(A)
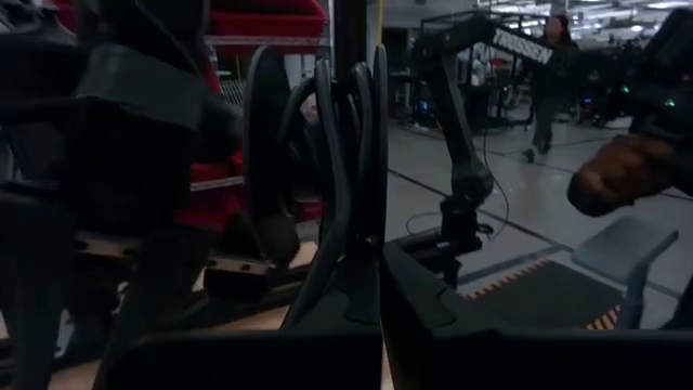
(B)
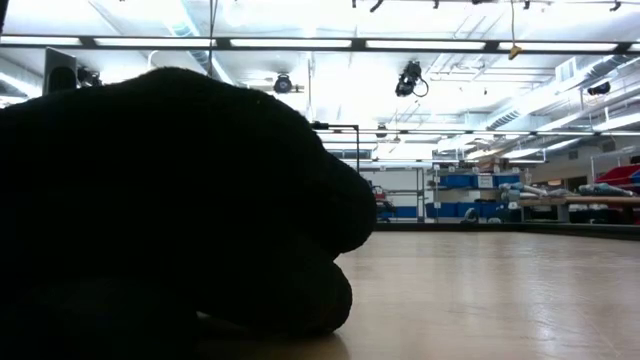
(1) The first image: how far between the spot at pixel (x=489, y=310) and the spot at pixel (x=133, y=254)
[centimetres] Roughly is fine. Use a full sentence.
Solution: The direct distance between the spot at pixel (x=489, y=310) and the spot at pixel (x=133, y=254) works out to 170 centimeters.
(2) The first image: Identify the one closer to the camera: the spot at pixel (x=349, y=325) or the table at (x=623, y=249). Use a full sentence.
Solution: Of the spot at pixel (x=349, y=325) and the table at (x=623, y=249), the shallower in depth is the spot at pixel (x=349, y=325).
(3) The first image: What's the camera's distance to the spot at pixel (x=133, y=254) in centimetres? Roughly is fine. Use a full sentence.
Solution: The photo places the spot at pixel (x=133, y=254) at a depth of 17 centimeters.
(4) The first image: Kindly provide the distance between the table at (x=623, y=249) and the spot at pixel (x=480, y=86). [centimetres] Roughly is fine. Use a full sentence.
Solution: The spot at pixel (x=480, y=86) lies at a distance from the table at (x=623, y=249) of about 457 centimeters.
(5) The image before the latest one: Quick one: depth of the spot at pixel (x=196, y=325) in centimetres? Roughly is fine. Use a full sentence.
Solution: Along the camera's viewing axis, the spot at pixel (x=196, y=325) is 48 centimeters out.
